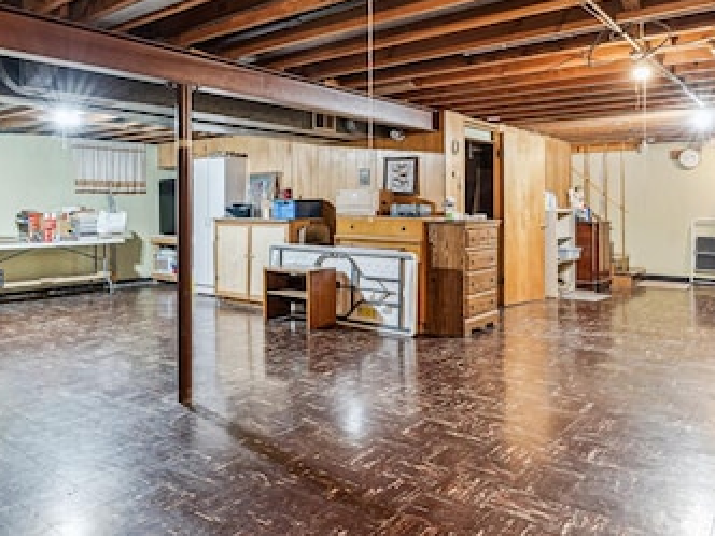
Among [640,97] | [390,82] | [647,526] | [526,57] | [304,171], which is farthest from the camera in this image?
[304,171]

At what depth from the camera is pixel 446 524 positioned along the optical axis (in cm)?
256

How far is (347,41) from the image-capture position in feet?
13.8

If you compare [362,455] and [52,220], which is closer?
[362,455]

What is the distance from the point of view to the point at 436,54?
4256mm

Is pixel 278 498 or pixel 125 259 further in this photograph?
pixel 125 259

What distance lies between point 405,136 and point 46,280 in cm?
494

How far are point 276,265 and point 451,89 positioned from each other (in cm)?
259

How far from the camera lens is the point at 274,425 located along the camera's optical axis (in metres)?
3.55

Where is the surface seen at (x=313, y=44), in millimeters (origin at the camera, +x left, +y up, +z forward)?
(320, 1581, 4209)

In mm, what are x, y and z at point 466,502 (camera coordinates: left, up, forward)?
(-428, -955, 2750)

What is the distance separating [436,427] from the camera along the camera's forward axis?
3627 mm

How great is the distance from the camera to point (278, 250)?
22.0 feet

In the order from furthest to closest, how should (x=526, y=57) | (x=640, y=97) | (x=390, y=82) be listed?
(x=640, y=97) → (x=390, y=82) → (x=526, y=57)

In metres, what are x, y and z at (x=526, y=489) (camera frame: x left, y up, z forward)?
(-0.71, -0.94, 2.90)

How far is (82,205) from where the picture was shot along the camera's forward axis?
8470 millimetres

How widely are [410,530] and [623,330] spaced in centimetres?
469

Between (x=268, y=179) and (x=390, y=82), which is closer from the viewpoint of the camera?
(x=390, y=82)

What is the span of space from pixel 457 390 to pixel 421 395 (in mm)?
281

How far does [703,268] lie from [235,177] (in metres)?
7.33

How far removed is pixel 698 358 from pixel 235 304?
16.0 ft

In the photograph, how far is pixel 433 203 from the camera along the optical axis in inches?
270

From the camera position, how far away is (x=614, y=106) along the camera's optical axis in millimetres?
7077
